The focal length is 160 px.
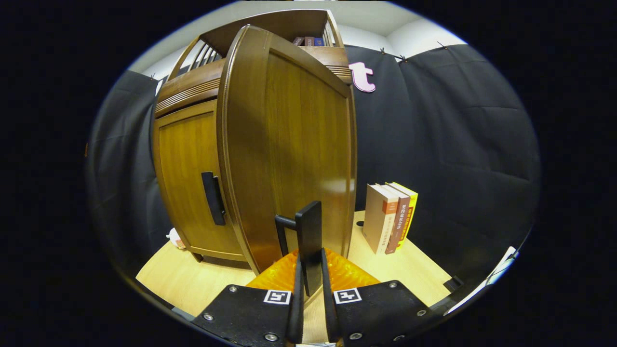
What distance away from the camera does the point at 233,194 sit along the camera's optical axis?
0.125 metres

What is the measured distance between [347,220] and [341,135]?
23.8 cm

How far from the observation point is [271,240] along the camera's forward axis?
6.12 inches

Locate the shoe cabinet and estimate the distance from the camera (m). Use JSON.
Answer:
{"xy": [187, 159], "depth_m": 0.298}

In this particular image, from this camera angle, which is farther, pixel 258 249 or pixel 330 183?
pixel 330 183

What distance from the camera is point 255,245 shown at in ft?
0.470

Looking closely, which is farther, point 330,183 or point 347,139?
point 347,139

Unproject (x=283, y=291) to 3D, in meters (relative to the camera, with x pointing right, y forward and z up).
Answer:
(-0.015, 0.064, -0.075)

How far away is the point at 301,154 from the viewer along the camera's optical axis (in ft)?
0.634

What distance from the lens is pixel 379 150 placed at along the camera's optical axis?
0.880 metres

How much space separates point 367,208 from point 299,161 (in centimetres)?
53.8

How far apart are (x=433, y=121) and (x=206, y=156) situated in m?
1.180

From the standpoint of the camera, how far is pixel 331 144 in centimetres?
26.0

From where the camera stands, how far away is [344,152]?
0.312 meters

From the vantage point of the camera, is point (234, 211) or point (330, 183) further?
point (330, 183)

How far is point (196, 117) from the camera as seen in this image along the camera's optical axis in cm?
27.4

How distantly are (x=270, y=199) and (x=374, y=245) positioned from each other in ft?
1.808

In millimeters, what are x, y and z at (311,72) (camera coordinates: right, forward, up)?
(2, 176, 175)
